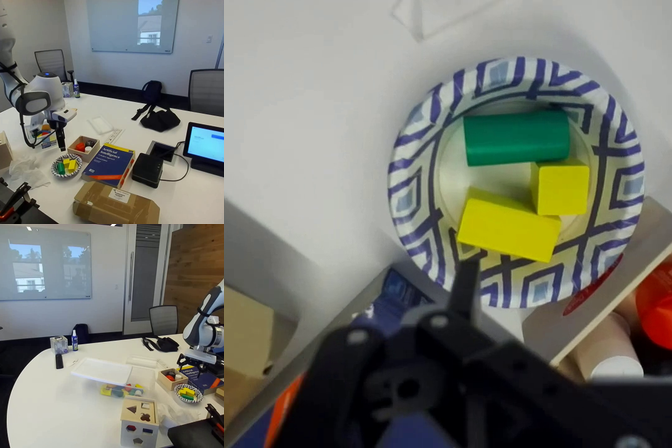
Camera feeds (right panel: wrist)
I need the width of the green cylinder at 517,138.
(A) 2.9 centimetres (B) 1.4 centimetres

(A)

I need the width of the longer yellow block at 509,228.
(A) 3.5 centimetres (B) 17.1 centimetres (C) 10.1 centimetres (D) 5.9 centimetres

(A)

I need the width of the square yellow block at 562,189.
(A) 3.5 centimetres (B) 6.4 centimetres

(A)

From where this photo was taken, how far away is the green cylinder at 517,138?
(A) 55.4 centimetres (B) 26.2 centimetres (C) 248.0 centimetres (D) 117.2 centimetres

(B)

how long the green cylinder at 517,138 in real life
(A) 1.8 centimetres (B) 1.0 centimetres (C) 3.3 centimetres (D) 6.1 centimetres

(D)

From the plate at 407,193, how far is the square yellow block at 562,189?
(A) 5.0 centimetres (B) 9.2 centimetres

(B)

